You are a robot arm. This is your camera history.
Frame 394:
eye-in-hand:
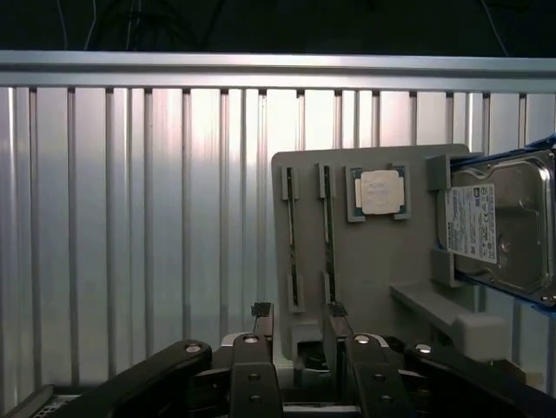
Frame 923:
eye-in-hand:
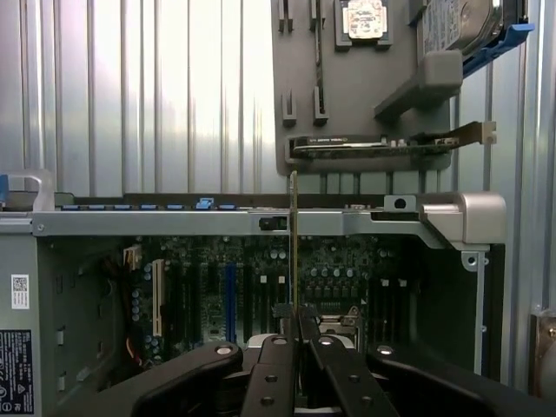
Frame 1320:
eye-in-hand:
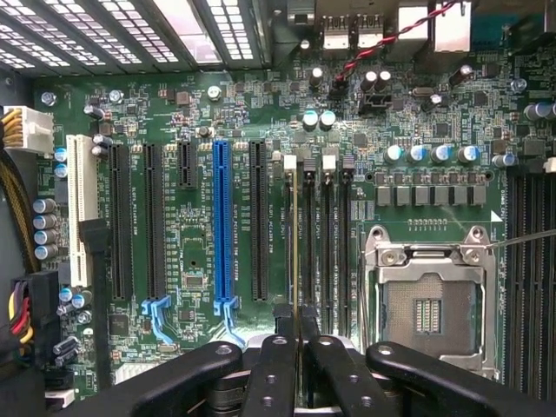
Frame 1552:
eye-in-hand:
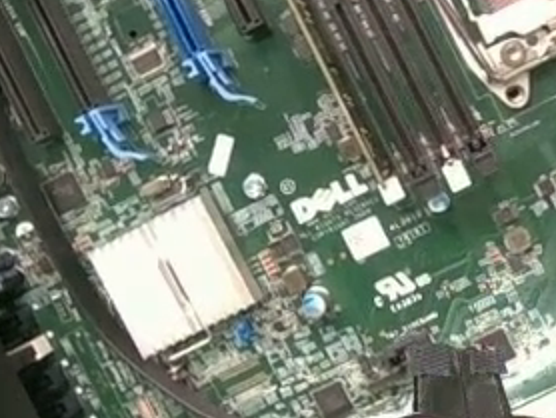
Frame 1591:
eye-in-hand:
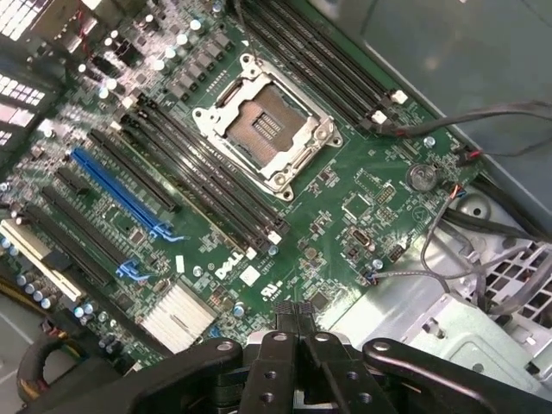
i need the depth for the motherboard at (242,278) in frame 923 40 cm
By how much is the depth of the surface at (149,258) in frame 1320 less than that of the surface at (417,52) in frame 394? 96 cm
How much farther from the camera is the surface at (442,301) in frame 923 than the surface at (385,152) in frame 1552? 6 cm
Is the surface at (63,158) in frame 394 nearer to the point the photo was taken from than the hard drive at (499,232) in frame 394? Nope
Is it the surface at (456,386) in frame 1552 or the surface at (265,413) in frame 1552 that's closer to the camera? The surface at (456,386) in frame 1552
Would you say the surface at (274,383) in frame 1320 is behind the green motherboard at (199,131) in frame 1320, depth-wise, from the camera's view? Nope
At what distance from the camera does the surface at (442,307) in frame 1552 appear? 27 cm
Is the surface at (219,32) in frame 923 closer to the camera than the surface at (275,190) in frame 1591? Nope
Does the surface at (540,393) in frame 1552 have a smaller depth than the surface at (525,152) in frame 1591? Nope
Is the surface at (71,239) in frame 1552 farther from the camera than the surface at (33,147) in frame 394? Nope
